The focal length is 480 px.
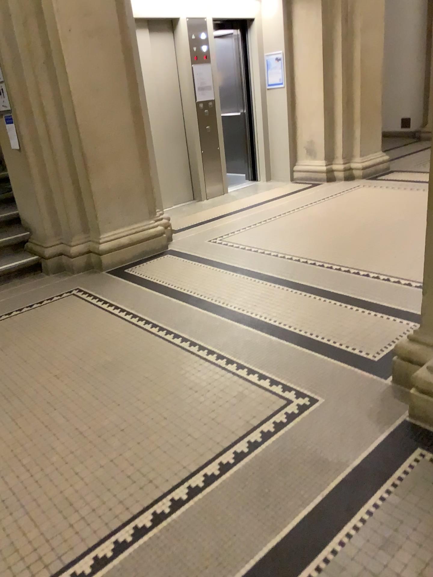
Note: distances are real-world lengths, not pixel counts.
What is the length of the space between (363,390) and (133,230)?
9.27ft

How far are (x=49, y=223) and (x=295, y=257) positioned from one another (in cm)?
221

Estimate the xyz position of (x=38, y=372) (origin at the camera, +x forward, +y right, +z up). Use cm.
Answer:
(269, -100, -50)

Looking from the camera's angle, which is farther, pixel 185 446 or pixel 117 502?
pixel 185 446

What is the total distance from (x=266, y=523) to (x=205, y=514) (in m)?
0.21

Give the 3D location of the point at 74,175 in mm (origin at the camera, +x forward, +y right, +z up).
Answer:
(4129, -1219, 920)

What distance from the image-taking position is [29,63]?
3.76 meters

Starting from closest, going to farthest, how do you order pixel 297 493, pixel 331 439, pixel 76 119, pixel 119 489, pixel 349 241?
pixel 297 493 < pixel 119 489 < pixel 331 439 < pixel 76 119 < pixel 349 241

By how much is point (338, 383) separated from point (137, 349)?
1179mm

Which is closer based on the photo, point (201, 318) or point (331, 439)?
point (331, 439)

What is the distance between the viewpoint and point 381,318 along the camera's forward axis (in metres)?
2.81

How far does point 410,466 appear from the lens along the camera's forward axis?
1.74 meters

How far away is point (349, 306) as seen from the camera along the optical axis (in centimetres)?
299

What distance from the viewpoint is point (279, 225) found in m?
4.86

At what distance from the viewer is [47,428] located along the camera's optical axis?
2191mm

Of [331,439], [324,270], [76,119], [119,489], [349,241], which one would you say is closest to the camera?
[119,489]

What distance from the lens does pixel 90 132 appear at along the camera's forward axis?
4.00 meters

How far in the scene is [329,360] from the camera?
2.47 meters

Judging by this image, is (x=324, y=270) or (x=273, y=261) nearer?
(x=324, y=270)

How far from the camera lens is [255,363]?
253 centimetres

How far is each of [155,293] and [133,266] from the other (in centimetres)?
71

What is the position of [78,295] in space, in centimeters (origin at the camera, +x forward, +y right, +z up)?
(370, -106, -10)

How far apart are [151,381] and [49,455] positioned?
2.06 ft
